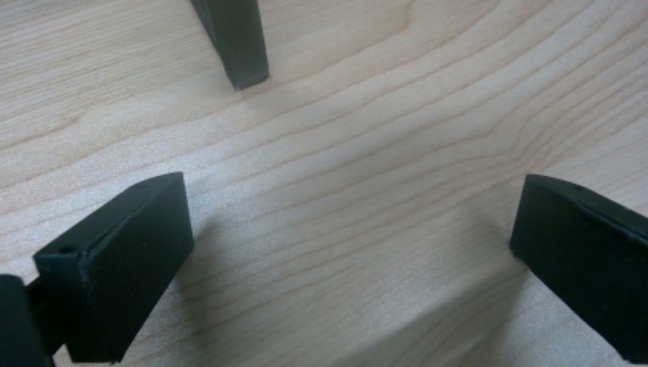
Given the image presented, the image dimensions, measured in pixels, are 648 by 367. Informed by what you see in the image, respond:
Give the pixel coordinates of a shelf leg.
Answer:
[237, 46]

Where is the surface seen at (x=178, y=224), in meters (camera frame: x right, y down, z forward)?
(-0.038, 0.011, 0.087)

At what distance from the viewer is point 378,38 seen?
6.71 inches

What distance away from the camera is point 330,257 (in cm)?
12.6

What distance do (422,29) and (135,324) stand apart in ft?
0.588

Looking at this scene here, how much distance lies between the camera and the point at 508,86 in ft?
0.525

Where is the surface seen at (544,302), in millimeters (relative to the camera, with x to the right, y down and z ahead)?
(78, 42, 115)

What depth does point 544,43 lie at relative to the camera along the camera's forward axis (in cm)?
17.3

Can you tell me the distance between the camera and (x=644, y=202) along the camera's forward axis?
0.447ft

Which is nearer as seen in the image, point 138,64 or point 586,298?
point 586,298

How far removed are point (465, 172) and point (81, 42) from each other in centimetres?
19.1

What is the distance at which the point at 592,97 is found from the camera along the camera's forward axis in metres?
0.158

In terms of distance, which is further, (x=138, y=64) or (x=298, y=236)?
(x=138, y=64)

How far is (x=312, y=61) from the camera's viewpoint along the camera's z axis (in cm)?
16.4

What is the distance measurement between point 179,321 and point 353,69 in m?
0.132

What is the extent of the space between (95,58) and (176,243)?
12.5cm

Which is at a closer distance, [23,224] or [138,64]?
[23,224]

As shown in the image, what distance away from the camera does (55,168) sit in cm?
13.5
